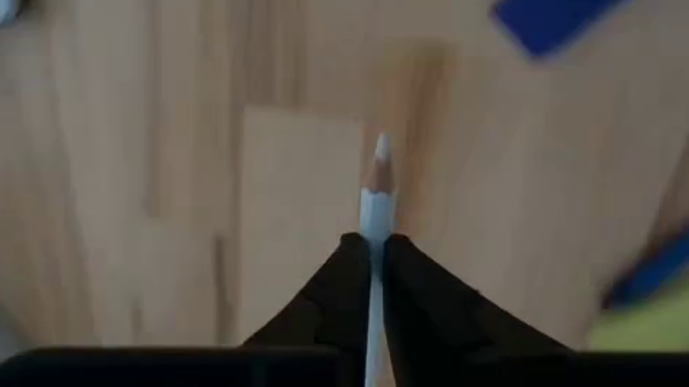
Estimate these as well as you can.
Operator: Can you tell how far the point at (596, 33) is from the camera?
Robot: Roughly 0.127 metres.
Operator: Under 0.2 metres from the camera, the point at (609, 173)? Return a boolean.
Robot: true
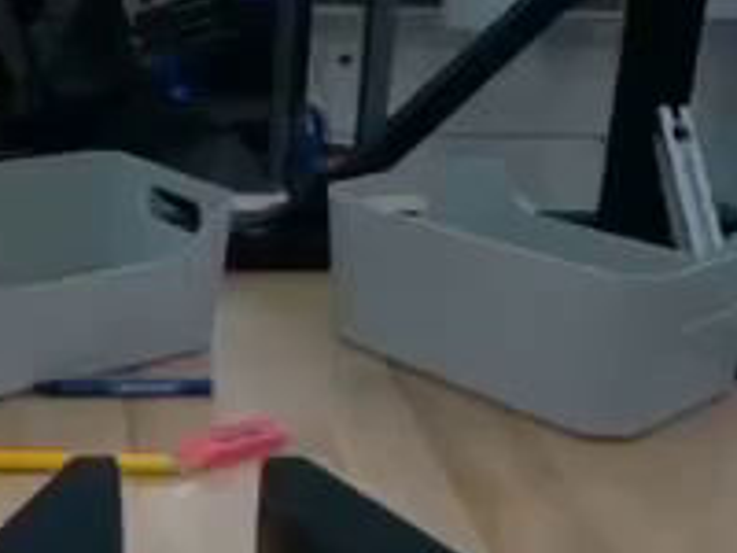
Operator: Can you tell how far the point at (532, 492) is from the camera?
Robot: Roughly 0.527 metres.
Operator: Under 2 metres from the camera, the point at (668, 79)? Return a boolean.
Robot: true
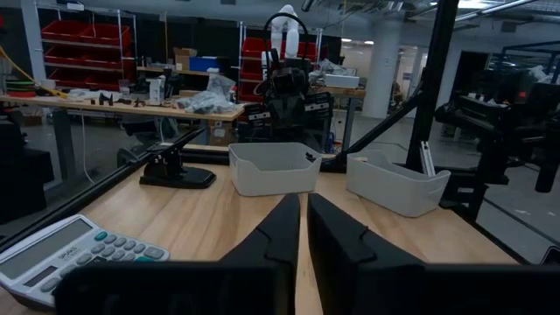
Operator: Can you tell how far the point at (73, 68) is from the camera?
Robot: Roughly 4.266 metres.
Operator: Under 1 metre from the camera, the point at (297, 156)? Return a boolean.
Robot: true
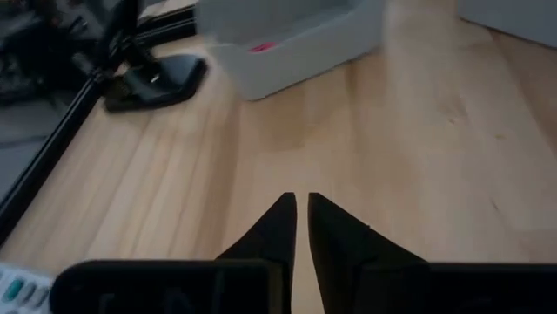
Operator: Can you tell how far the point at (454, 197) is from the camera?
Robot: Roughly 0.199 metres.
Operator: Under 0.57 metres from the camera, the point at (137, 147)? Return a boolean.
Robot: true
